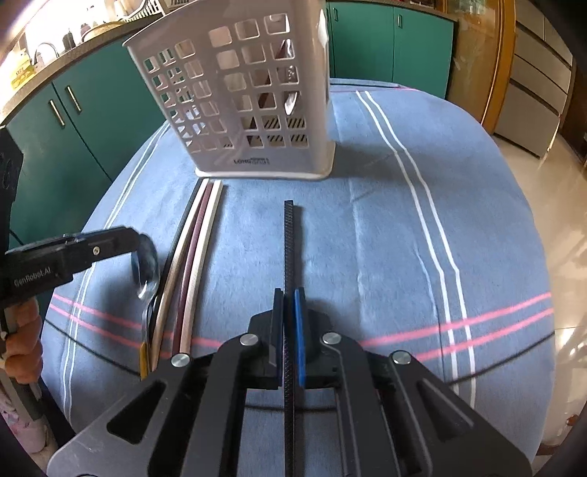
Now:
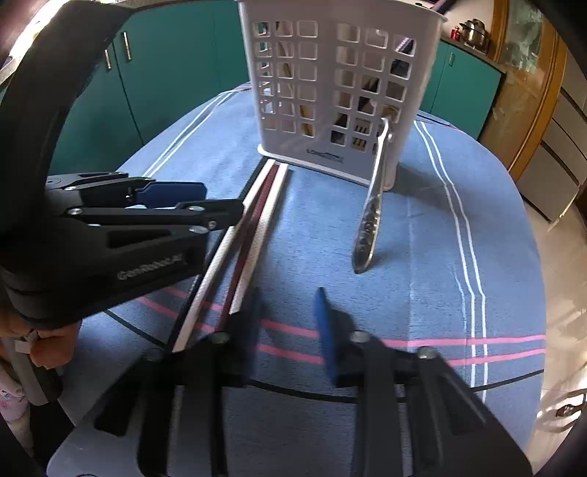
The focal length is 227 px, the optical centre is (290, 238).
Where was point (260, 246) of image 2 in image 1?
[200, 270]
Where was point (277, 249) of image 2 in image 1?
[215, 271]
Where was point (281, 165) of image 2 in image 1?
[215, 183]
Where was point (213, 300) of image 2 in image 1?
[168, 329]
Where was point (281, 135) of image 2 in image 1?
[208, 154]
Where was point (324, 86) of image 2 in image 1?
[221, 96]
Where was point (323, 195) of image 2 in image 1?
[256, 203]
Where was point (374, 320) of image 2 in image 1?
hidden
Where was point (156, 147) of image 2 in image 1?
[113, 194]
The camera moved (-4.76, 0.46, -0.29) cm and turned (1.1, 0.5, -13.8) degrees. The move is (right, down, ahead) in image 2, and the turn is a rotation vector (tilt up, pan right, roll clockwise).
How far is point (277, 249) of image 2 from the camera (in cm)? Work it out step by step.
Match in image 1: (215, 271)
Lens distortion: small
With the camera's turn undone = (215, 271) rotated by (-1.1, -0.5, 13.8) degrees = (206, 256)
Disparity in x = 206 - 277 = -71 px
Pixels from centre = 206 - 290 = -84 px
Depth = (focal length * move right - pixels from centre * move ahead) / disparity = (227 * (-4.76) - (-84) * (-0.29)) / (-71) = (-1080.52 - 24.36) / (-71) = -1104.88 / (-71) = 15.6 cm
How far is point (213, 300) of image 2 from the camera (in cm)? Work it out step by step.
Match in image 1: (168, 329)
Lens distortion: too large to triangulate
Estimated depth: about 12.6 cm
